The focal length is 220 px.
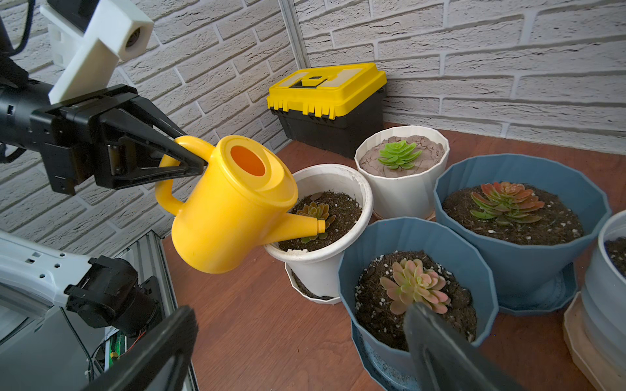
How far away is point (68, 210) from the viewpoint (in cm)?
56.6

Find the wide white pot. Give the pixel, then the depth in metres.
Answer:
(366,189), 0.283 metres

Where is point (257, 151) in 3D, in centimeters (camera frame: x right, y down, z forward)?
(-4.9, -4.2, 24.0)

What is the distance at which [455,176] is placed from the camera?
0.978ft

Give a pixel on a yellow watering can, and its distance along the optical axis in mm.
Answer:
(230, 209), 199 mm

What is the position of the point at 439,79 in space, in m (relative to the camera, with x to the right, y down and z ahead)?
(0.328, -0.251, 0.523)

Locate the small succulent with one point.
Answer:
[315,213]

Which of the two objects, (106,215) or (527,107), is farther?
(106,215)

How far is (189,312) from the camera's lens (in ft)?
0.310

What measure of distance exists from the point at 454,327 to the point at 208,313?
0.396m

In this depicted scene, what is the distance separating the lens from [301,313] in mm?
356

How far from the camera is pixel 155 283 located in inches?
19.99

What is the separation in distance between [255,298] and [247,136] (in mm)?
560

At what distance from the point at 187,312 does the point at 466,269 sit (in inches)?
9.90

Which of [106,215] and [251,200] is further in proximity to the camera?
[106,215]

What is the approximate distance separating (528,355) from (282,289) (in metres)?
0.322

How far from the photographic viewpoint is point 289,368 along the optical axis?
0.306 m

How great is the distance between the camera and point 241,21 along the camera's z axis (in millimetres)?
682

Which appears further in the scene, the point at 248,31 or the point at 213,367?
the point at 248,31

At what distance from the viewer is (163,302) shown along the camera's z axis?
46.8 cm
